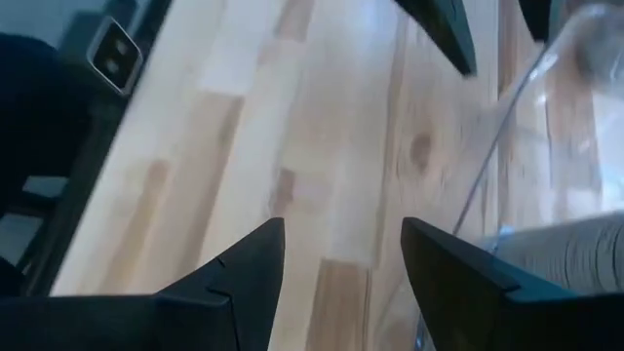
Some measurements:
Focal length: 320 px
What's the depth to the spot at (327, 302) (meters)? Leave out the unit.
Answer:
0.229
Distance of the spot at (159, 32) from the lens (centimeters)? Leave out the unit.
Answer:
29.3
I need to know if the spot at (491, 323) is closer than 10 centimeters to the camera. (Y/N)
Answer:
Y
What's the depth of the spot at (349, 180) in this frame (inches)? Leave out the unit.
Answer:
10.1
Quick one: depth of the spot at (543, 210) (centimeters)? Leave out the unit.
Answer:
25.6
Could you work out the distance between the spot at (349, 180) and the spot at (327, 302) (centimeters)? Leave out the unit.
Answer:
9.4
